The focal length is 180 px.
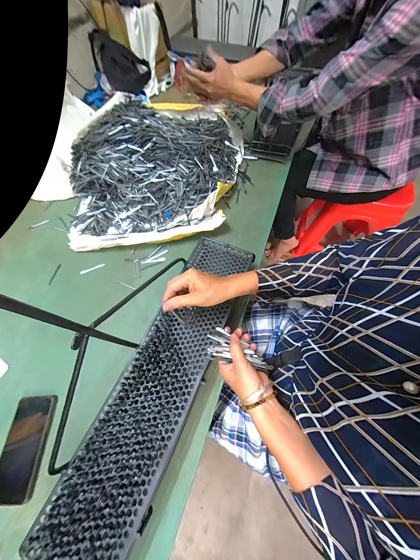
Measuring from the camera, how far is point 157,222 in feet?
1.89

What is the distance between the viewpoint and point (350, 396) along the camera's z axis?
21.2cm

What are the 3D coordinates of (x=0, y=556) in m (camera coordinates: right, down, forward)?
(-0.343, 0.452, 0.302)

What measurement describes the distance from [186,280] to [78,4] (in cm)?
149.6

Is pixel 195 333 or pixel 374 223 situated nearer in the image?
pixel 195 333

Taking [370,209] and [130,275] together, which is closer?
[130,275]

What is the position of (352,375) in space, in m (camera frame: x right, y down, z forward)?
(0.169, 0.113, 0.219)

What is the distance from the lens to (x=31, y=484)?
1.108ft

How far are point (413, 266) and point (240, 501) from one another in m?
1.09

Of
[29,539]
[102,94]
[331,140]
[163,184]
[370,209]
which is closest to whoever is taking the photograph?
[29,539]

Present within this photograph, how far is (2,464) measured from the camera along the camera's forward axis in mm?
340

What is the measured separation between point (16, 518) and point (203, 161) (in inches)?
37.09

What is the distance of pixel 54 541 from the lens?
0.843 ft

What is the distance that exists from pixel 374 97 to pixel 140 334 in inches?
35.29

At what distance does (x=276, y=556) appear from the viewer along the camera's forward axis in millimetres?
701

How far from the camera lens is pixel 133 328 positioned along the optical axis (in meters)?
0.45

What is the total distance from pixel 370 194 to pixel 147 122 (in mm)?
867

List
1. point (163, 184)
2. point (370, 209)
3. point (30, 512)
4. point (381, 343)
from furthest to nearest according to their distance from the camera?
point (370, 209) > point (163, 184) > point (30, 512) > point (381, 343)

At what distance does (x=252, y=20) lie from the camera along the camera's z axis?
4.521ft

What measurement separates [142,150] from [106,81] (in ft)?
2.22

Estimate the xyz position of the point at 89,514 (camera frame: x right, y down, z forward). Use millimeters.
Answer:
(-175, 341, 269)

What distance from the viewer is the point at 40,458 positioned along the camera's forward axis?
0.35m

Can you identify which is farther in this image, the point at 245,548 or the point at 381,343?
the point at 245,548
